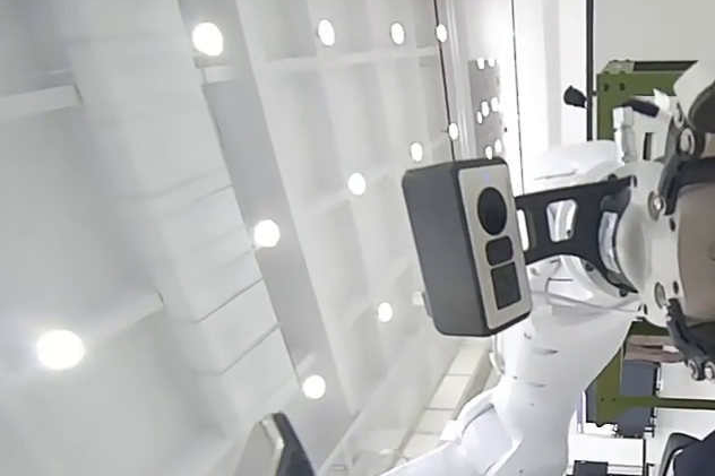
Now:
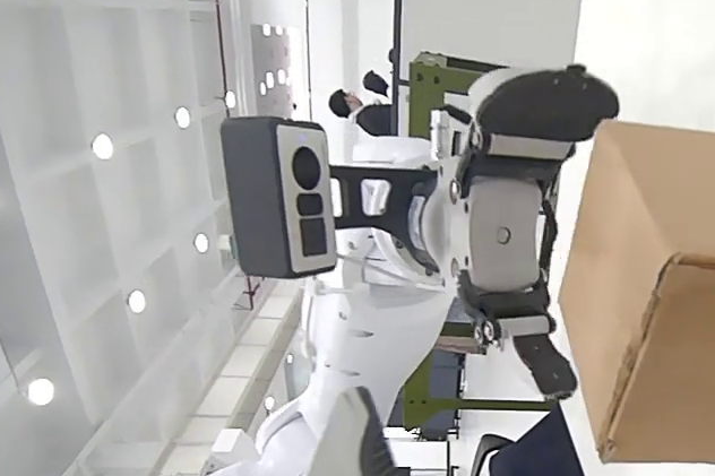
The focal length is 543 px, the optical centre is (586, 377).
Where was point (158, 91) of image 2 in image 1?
[397, 131]
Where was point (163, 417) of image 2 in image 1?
[404, 408]
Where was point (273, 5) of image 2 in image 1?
[485, 39]
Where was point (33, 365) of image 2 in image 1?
[310, 365]
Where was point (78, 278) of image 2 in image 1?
[342, 292]
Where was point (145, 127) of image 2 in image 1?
[388, 163]
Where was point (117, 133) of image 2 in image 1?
[367, 171]
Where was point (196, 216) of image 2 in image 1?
hidden
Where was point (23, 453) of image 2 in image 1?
[302, 435]
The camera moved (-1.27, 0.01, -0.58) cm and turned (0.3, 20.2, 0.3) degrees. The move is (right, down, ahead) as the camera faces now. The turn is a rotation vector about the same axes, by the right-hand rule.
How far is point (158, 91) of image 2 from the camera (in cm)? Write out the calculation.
Match in image 1: (397, 131)
Lens distortion: too large to triangulate
Estimated depth ≈ 532.3 cm
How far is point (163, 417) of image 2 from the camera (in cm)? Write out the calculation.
Match in image 1: (404, 408)
Lens distortion: too large to triangulate
Estimated depth ≈ 545.8 cm
